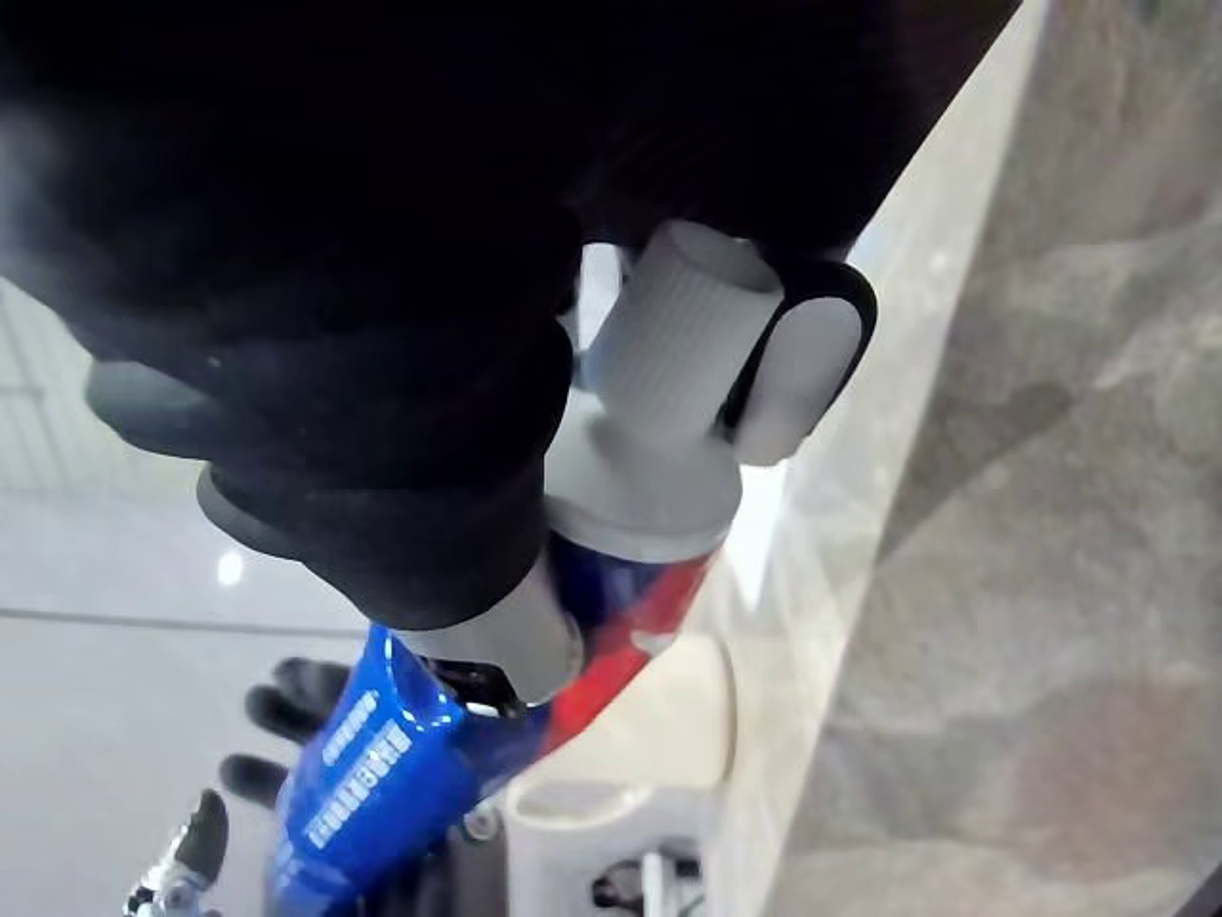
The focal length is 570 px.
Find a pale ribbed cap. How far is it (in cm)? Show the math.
Position in the image: (669, 354)
Edge pixels: (628, 428), (732, 237)
Span in the image = √((732 − 628)² + (428 − 237)²) = 217 px
Physical span ≈ 3.2 cm
Depth = focal length × physical span / span in the image = 570 × 3.2 / 217 = 8.4 cm
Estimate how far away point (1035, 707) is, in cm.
18.5
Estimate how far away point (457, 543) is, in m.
0.069
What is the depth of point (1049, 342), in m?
0.131
